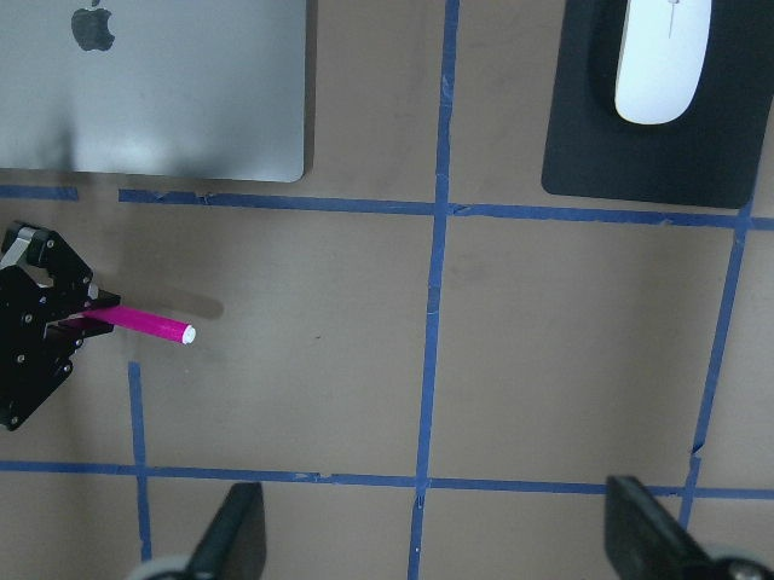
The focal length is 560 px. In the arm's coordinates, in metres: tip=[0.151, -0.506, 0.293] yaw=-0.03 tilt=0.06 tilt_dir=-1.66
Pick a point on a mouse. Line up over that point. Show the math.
Mouse: pixel (665, 36)
Where the gripper would land: (406, 298)
Offset right in the picture: about 0.181 m
Offset up in the picture: about 0.187 m
Picture right, in the arm's axes = (cos(yaw), sin(yaw)) = (cos(-0.03), sin(-0.03)) = (1.000, -0.030)
Picture up, in the arm's axes = (-sin(yaw), cos(yaw)) = (0.030, 1.000)
Move = offset right * picture right + offset up * picture up = 0.181 * (1.000, -0.030) + 0.187 * (0.030, 1.000) = (0.187, 0.182) m
Goal = tip + move = (0.151, -0.506) + (0.187, 0.182) = (0.338, -0.324) m
Length of the move = sqrt(0.187^2 + 0.182^2) = 0.261 m
Lined up already (within 0.02 m)? 0.261 >= 0.02, so no
